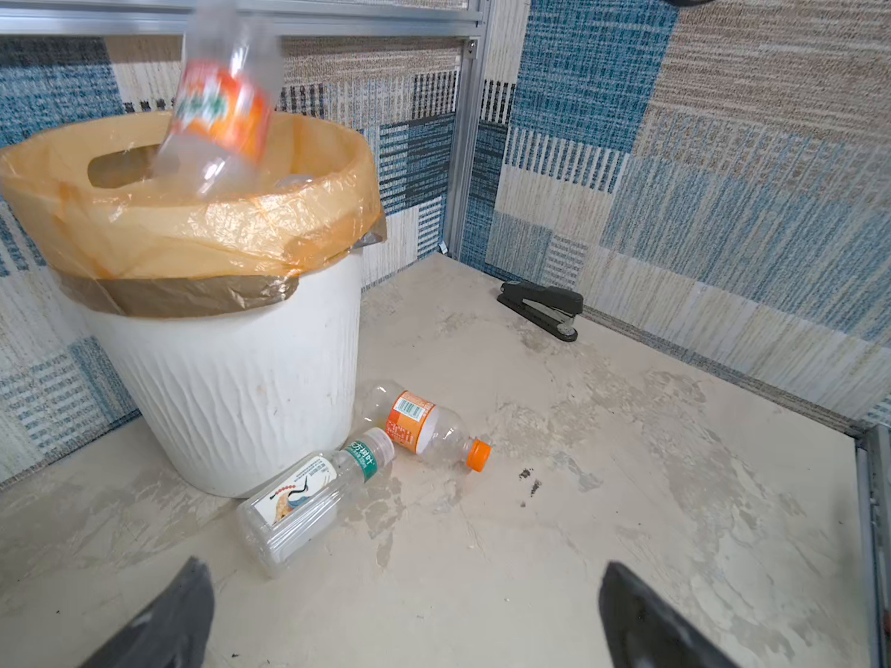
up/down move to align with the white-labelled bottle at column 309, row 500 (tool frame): 7.4 in down.
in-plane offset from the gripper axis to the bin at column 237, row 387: 5.1 in left, 3.2 in down.
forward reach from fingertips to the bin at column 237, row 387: 8.5 in.
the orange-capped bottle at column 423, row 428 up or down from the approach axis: Down.
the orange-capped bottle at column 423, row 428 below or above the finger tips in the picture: Above.
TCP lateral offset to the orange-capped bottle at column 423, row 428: 0.9 in right.
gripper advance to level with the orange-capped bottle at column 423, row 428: 11.6 in.
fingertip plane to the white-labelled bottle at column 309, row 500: 8.1 in.
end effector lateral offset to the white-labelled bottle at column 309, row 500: 3.2 in left.
